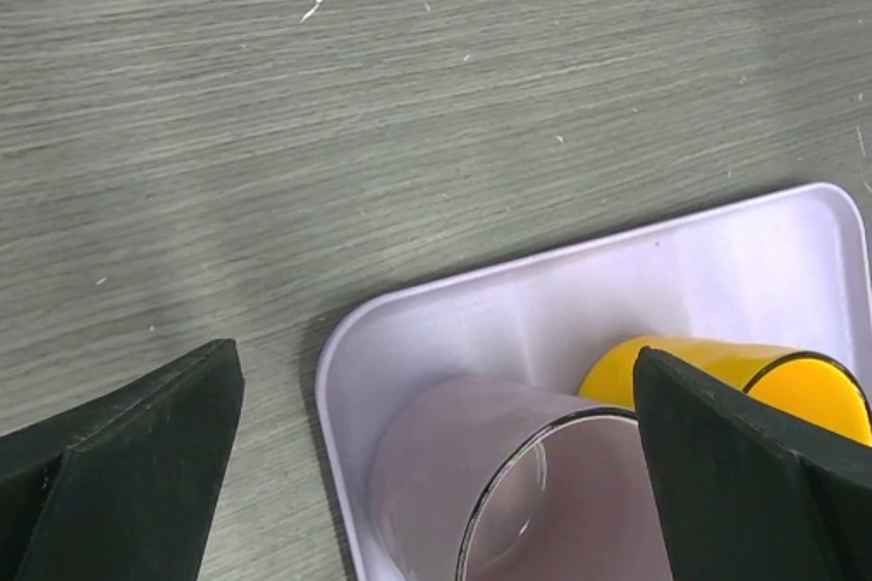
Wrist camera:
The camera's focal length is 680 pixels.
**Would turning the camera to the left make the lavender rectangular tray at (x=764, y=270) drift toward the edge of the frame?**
yes

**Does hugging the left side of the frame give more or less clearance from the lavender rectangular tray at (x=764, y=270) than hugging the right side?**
more

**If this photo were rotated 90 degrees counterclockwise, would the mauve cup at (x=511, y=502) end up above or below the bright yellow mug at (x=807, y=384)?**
below

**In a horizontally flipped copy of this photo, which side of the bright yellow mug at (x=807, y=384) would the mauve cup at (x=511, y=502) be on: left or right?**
right

